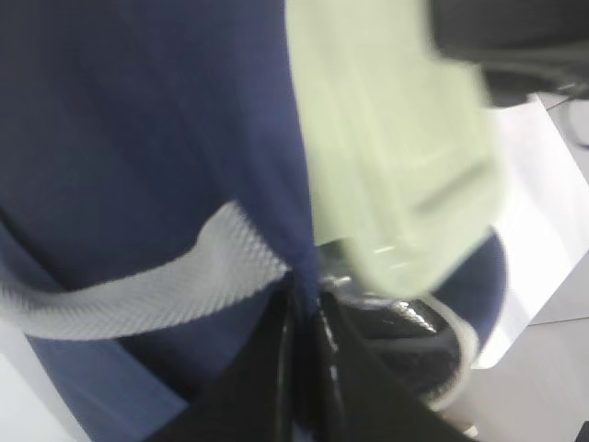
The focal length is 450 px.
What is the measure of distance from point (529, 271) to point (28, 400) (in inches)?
20.14

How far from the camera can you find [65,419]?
0.781 feet

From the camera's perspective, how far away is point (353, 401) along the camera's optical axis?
0.071m

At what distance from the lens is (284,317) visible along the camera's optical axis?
3.95 inches

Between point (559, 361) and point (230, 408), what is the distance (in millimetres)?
1161

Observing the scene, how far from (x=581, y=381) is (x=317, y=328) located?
115.3 cm

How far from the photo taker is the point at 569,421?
1062 millimetres

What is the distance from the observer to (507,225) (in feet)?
1.785

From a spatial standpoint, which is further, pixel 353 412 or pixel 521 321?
pixel 521 321

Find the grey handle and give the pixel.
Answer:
[137,290]

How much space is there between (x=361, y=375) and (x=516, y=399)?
1267 millimetres

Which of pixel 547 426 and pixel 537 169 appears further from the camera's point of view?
pixel 547 426

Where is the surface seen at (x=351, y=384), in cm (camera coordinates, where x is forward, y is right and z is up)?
(7.6, 0.9, -3.0)

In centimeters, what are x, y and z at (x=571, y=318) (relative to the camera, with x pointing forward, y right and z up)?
(95.1, 57.7, -23.4)

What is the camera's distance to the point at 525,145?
639 millimetres

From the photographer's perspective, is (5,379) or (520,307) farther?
(520,307)

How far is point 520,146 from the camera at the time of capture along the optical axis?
0.631 meters

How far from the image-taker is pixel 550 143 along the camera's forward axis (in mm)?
688
